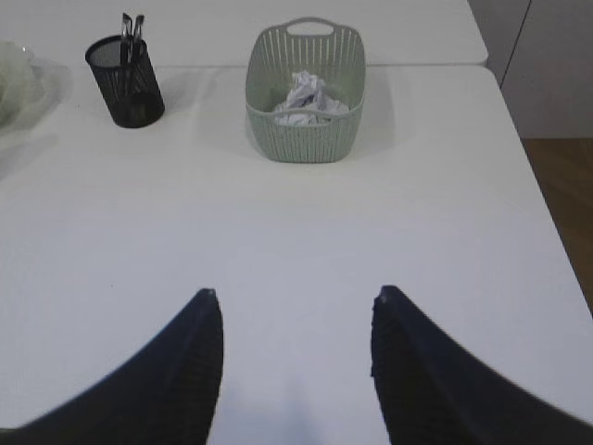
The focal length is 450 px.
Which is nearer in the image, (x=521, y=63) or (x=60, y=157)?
(x=60, y=157)

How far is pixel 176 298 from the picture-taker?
19.42 inches

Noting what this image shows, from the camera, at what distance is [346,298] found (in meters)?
0.485

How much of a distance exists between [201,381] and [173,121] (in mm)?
634

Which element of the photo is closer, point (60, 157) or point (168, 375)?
point (168, 375)

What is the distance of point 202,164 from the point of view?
625 millimetres

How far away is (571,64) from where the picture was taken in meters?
1.375

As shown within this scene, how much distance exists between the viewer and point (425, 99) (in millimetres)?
695

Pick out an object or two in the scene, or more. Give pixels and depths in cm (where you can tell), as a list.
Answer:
- green basket (307, 143): 57.5 cm
- black mesh pen holder (126, 84)

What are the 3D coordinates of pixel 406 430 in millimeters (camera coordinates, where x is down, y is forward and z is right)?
(45, 91, 21)

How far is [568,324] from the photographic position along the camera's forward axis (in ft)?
1.495

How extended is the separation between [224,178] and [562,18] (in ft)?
3.820

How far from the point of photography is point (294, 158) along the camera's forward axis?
1.993 ft

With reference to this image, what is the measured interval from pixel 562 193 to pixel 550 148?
204 millimetres

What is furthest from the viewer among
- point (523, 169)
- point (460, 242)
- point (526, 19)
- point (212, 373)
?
point (526, 19)

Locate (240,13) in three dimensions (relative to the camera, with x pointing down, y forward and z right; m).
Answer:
(-0.374, 0.891, -0.113)

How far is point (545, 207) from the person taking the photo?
0.553m

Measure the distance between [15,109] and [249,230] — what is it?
1.478 ft
